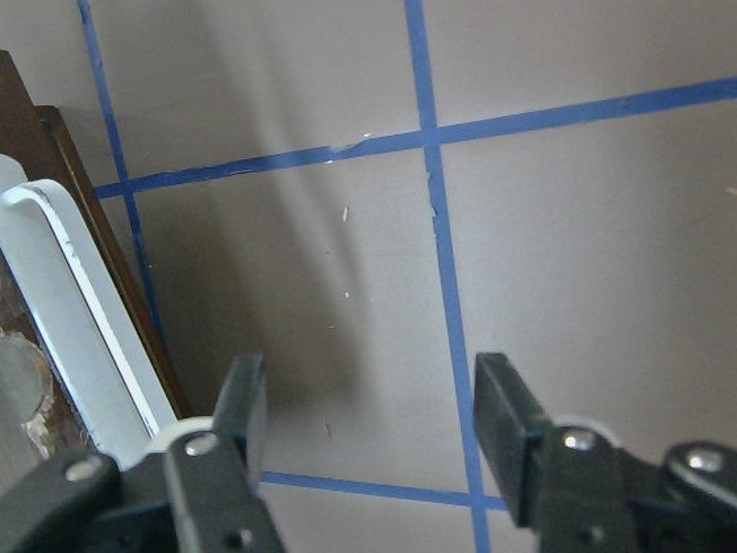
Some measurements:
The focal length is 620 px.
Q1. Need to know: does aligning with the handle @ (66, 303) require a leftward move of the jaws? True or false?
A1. true

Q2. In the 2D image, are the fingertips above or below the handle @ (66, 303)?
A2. below

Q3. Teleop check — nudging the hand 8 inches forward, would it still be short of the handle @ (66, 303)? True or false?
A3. false

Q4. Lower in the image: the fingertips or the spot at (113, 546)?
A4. the spot at (113, 546)

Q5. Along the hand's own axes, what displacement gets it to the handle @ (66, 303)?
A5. left by 5.4 inches / down by 0.8 inches / forward by 5.0 inches

